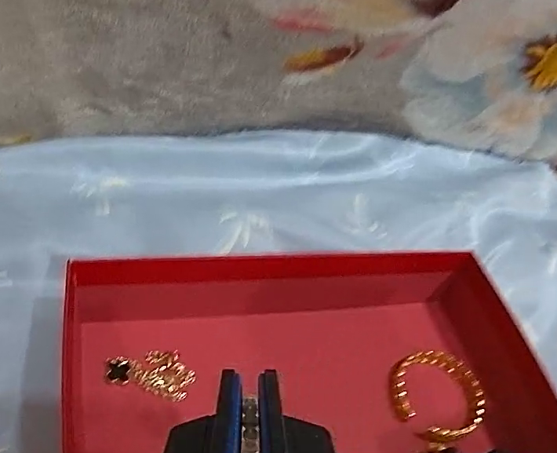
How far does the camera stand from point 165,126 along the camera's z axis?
0.36 meters

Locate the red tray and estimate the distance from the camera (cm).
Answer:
(271, 268), 25.5 cm

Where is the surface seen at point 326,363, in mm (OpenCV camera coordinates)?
(28, 76, 264)

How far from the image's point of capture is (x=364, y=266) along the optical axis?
274mm

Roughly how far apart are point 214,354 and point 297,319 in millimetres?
57

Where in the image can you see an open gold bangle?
(437, 394)

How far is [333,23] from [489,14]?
119mm

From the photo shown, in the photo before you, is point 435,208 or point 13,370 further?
point 435,208

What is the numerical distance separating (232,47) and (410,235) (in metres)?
0.18

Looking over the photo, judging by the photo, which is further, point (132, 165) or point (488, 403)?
point (132, 165)

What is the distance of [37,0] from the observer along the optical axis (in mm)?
251

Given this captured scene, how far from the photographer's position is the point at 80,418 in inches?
7.63

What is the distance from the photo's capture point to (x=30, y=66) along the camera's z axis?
11.24 inches

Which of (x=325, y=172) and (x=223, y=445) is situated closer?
(x=223, y=445)

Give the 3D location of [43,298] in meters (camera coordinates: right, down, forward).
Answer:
(-0.132, 0.039, 0.246)

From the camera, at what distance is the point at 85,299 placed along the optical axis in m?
0.23

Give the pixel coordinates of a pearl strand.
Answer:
(249, 430)

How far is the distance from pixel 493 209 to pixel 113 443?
1.073ft

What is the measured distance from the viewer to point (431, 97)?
371 mm

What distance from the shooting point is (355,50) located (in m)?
0.33
